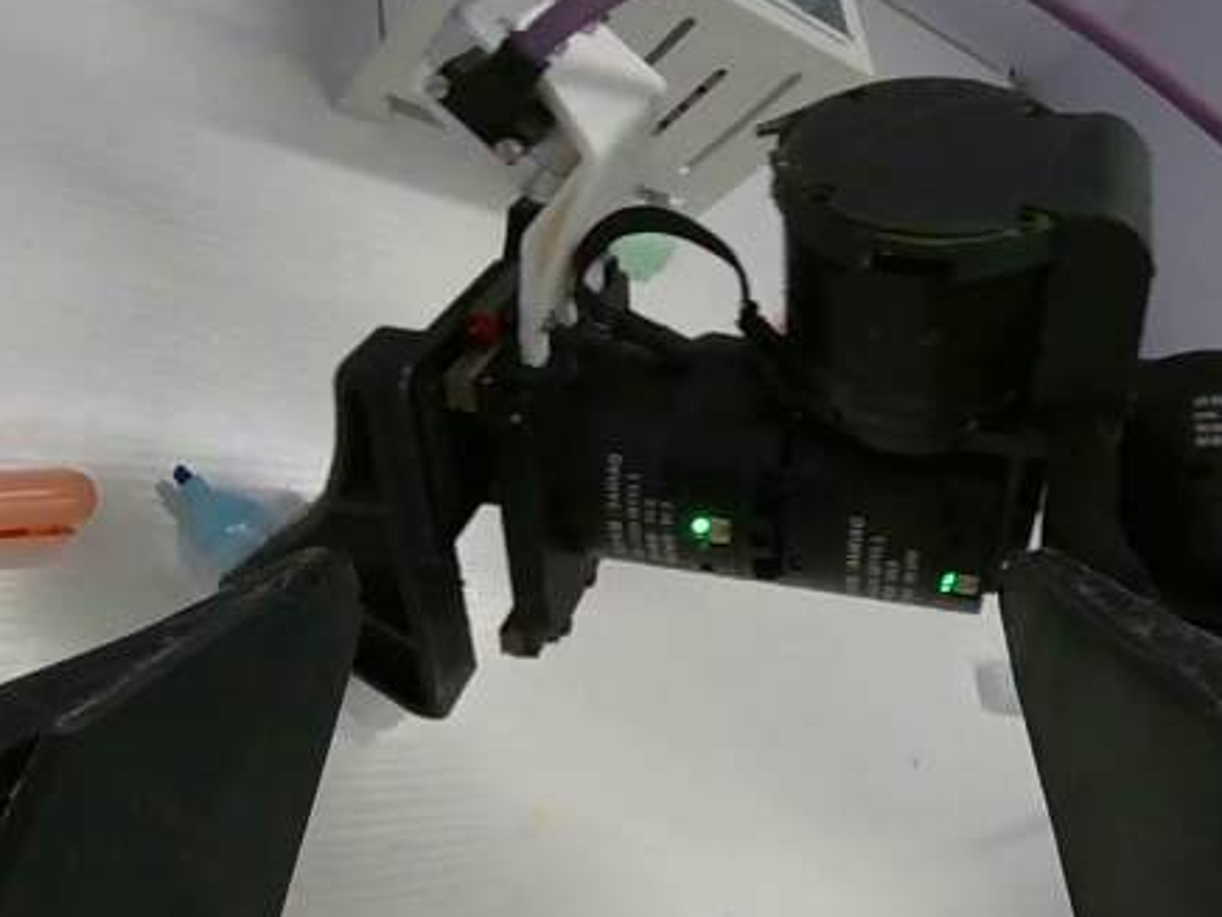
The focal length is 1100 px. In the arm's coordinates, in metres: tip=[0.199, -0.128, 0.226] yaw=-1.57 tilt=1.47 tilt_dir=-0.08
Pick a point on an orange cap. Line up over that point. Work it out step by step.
Orange cap: at (43, 503)
Spot straight below the gripper: (149, 840)
Offset right in the image ≈ -0.053 m
Offset up in the image ≈ 0.076 m
Image right, in the arm's axes = (cos(yaw), sin(yaw)) = (cos(-1.57), sin(-1.57)) = (0.001, -1.000)
Image up, in the arm's axes = (-sin(yaw), cos(yaw)) = (1.000, 0.001)
Move = offset right × image right + offset up × image up = -0.053 × (0.001, -1.000) + 0.076 × (1.000, 0.001) = (0.076, 0.053) m
Goal = tip + move = (0.199, -0.128) + (0.076, 0.053) = (0.275, -0.075) m
Distance to move = √(0.076² + 0.053²) = 0.093 m
Lined up to begin with (within 0.02 m)? 0.093 ≥ 0.02, so no
